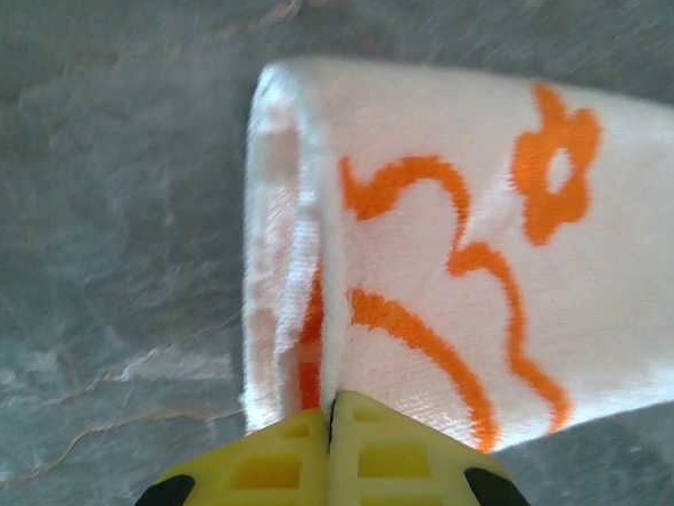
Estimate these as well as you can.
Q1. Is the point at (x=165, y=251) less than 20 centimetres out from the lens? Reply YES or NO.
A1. YES.

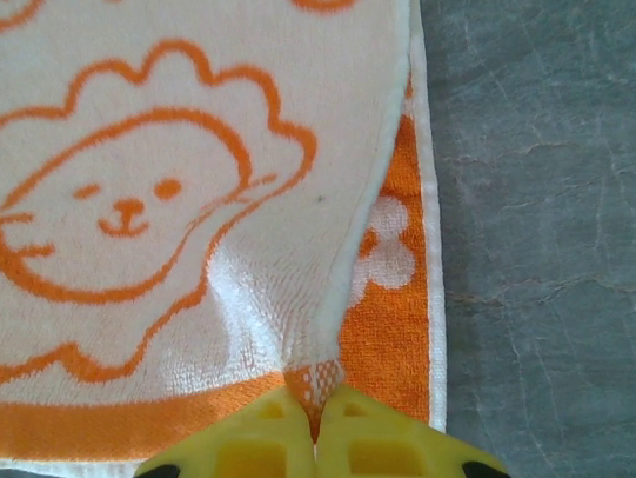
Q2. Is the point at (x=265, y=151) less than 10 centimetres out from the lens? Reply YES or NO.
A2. NO.

